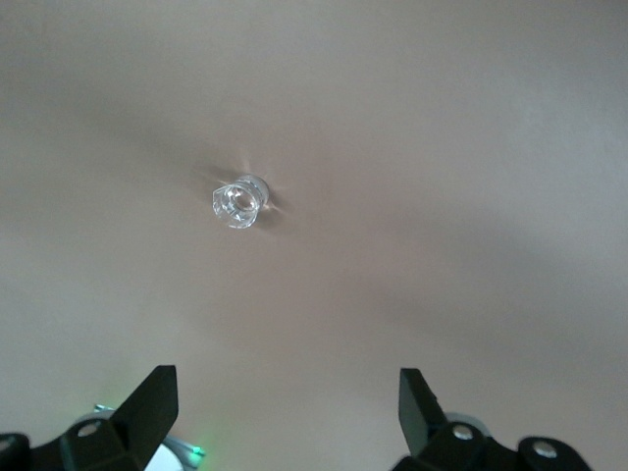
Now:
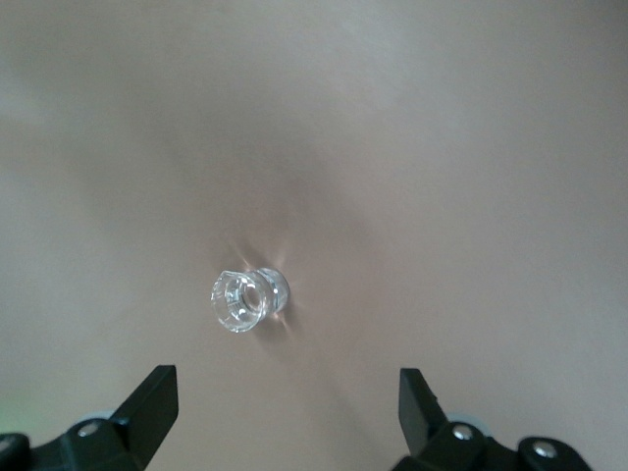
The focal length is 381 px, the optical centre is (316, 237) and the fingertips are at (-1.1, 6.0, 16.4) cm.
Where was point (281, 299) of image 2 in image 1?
[263, 191]
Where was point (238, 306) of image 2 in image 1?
[237, 213]
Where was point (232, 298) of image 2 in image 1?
[230, 210]
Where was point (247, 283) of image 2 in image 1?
[234, 194]
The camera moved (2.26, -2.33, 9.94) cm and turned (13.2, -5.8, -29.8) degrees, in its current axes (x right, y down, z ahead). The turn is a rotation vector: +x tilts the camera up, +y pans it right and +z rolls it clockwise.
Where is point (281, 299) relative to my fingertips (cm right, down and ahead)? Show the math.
Same point in image 1: (263, 191)
Lens distortion: small
Without the rotation = (263, 191) rotated by (-13.2, 5.8, 29.8) degrees = (308, 265)
Parallax in y = 265 − 299 = -34 px
Pixels from centre = 265 − 237 = 28 px
Depth = (focal length × move down − pixels from centre × move ahead) ÷ parallax = (381 × (-2.33) − 28 × 9.94) ÷ (-34) = (-887.73 − 278.32) ÷ (-34) = -1166.05 ÷ (-34) = 34.3 cm
Right of the camera = (x − centre x) × depth ÷ focal length = (281 − 316) × 34.3 ÷ 381 = -3.2 cm
Down from the camera = (y − centre y) × depth ÷ focal length = (299 − 237) × 34.3 ÷ 381 = 5.6 cm
From the fingertips = (right, down, depth) − fingertips = (-3.2, 5.6, 34.3) − (-1.1, 6.0, 16.4) = (-2.1, -0.4, 17.9) cm
Would the fingertips close on that exact spot? no
